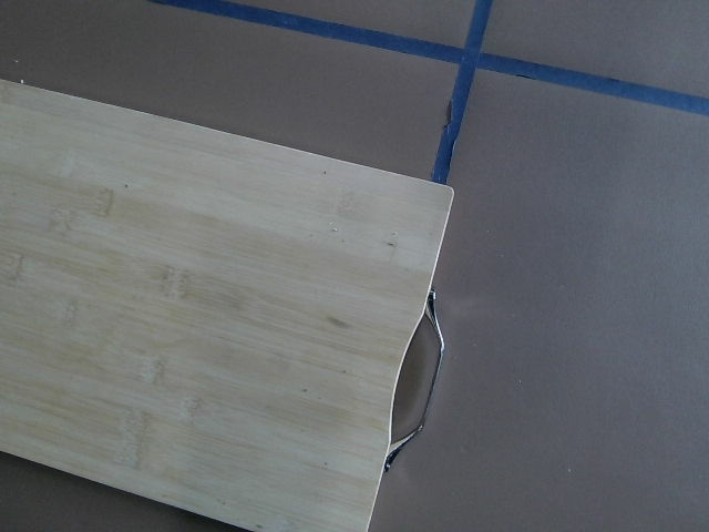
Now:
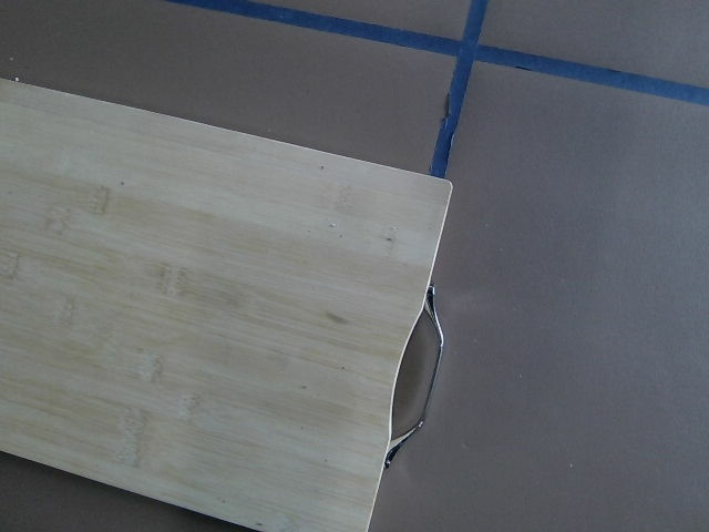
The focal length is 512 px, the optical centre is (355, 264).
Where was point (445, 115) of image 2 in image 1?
[447, 122]
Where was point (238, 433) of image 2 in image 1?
[239, 436]
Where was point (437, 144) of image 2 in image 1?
[438, 150]
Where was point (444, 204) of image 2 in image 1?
[446, 210]
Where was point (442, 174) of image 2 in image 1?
[444, 180]
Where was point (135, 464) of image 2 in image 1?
[136, 466]
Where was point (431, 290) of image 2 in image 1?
[432, 295]
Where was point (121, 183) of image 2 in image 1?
[125, 186]
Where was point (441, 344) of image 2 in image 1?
[441, 348]
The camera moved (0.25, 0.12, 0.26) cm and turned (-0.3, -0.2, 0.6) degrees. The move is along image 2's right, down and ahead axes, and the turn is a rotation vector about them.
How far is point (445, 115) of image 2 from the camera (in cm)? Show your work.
In image 1: (447, 122)
Lens distortion: small
With the camera's turn undone = (447, 122) rotated by (0.3, 0.2, -0.6) degrees = (447, 118)
Parallax in y = 118 - 115 = 3 px, too small to triangulate
Estimated depth ≈ 33.1 cm
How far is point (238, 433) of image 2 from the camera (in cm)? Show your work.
In image 1: (239, 436)
Lens distortion: small
With the camera's turn undone = (239, 436) rotated by (0.3, 0.2, -0.6) degrees = (243, 434)
Parallax in x = 243 - 238 = 5 px, too small to triangulate
Estimated depth ≈ 32.9 cm
